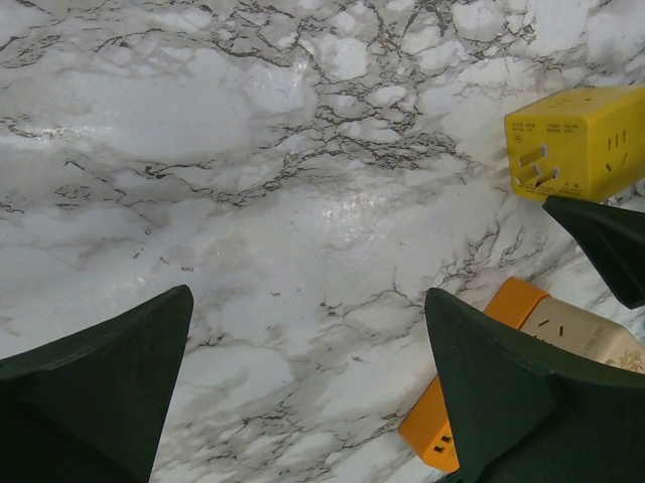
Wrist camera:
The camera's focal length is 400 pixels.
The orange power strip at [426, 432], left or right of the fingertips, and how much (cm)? right 8
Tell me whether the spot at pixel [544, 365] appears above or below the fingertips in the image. below
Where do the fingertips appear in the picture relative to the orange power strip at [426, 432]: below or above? above
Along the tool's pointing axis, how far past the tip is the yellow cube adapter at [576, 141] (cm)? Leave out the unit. 11
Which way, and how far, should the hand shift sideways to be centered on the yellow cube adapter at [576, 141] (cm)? right 15
